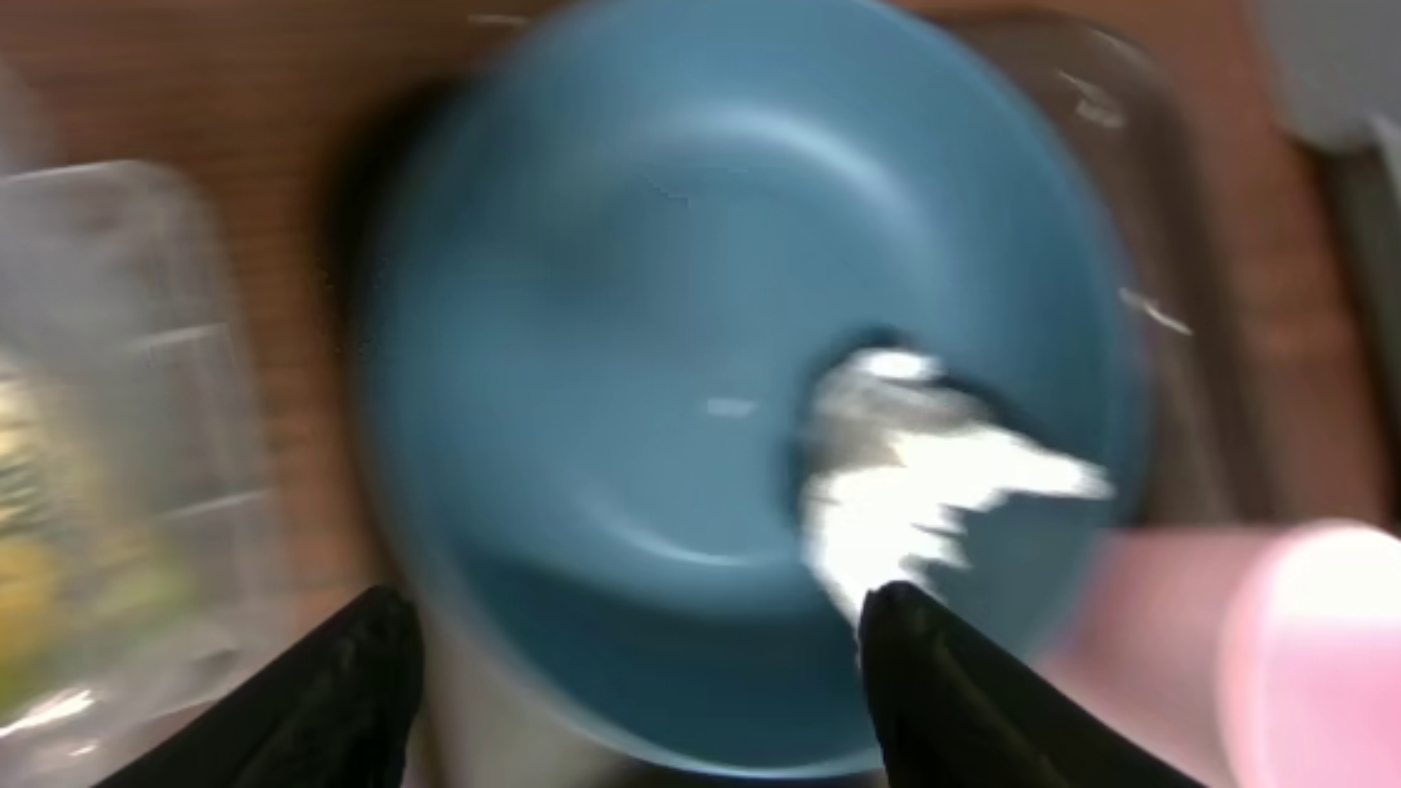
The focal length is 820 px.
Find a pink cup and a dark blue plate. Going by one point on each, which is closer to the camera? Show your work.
Pink cup: at (1242, 651), depth: about 18.3 cm
Dark blue plate: at (741, 183), depth: about 25.6 cm
Depths: 18.3 < 25.6
Closer: pink cup
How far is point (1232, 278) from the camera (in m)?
0.305
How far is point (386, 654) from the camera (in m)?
0.085
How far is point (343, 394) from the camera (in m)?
0.225
